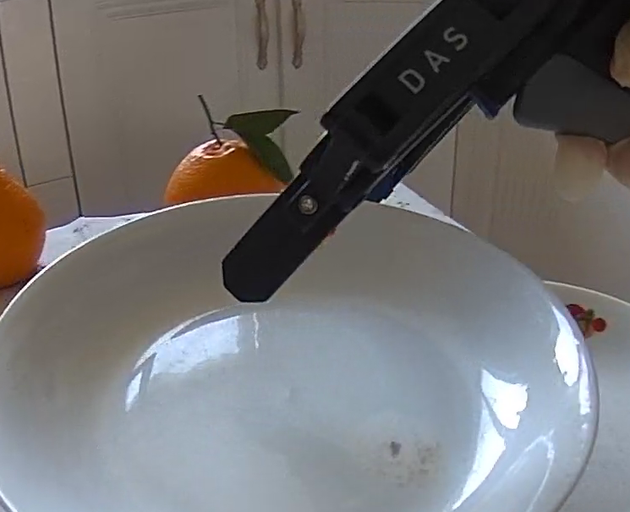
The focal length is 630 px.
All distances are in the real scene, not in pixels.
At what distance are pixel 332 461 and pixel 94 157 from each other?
98.3 cm

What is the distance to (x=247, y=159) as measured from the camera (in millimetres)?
418

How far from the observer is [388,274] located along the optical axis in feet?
0.742

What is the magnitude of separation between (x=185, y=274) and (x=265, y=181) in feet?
0.688

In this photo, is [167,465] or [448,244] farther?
[448,244]

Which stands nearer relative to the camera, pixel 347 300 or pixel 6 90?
pixel 347 300

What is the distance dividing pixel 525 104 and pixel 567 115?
14 mm

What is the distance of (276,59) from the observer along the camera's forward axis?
1.097 m

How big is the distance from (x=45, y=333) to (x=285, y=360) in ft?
0.252

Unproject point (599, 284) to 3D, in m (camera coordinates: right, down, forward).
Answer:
(0.471, 0.030, 0.971)

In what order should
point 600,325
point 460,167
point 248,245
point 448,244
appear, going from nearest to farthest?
point 248,245 → point 448,244 → point 600,325 → point 460,167

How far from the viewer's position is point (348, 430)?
0.583 ft

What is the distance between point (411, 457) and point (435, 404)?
22mm

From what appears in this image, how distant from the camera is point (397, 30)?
1.152m

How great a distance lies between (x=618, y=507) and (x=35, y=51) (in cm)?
101.4

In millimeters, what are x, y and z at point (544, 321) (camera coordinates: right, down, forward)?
(70, 18, 182)

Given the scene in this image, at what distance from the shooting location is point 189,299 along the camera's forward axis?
0.218 meters

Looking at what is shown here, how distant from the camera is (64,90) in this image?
97.5cm

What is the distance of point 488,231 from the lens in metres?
1.267

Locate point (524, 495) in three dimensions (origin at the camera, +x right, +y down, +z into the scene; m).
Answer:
(0.049, 0.053, 0.133)

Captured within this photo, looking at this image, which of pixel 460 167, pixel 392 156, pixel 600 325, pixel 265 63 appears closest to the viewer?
pixel 392 156

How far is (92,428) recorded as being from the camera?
0.553 feet

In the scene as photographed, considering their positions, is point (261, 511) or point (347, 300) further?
point (347, 300)
